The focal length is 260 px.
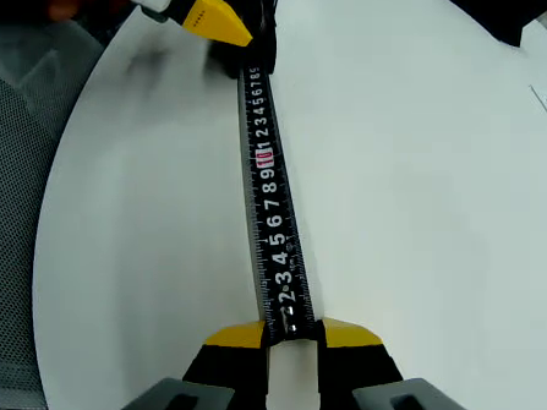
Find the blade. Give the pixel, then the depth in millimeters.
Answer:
(272, 193), 139 millimeters

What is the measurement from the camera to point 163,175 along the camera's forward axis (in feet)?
0.55

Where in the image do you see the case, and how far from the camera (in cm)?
(250, 9), 14.9 cm

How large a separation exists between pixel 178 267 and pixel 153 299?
2.6 centimetres

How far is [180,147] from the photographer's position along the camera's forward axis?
6.88 inches

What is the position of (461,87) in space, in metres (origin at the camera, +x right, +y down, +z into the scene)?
(0.181, -0.113, 0.183)

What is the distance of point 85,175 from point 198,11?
0.16 meters

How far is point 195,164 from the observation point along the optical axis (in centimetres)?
16.8

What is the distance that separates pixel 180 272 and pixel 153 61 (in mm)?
222

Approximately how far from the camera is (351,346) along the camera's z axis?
81mm

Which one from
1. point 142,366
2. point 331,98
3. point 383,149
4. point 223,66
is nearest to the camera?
point 142,366

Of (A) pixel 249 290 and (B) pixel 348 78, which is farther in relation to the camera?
(B) pixel 348 78

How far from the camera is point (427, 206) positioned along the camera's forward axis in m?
0.14

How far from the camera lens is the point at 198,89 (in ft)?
0.65

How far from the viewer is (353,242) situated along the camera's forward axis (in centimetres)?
14.0

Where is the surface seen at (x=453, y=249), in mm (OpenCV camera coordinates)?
(111, 28, 132)

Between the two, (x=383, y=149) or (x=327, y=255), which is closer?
(x=327, y=255)

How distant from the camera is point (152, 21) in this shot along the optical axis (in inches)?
10.82

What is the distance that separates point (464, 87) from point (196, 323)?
0.969 feet
